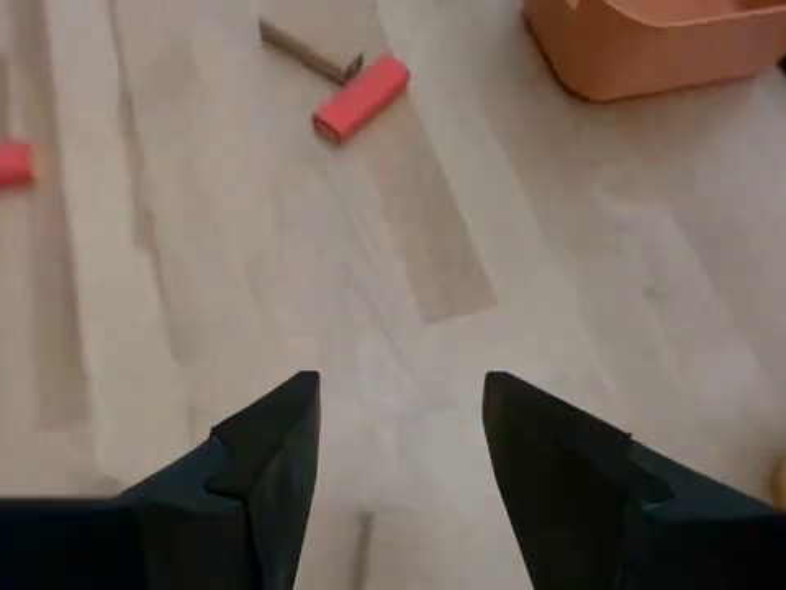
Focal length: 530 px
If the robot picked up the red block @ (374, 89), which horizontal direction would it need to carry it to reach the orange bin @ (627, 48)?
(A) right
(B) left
(A) right
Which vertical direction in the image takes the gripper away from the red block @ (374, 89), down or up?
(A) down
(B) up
(A) down
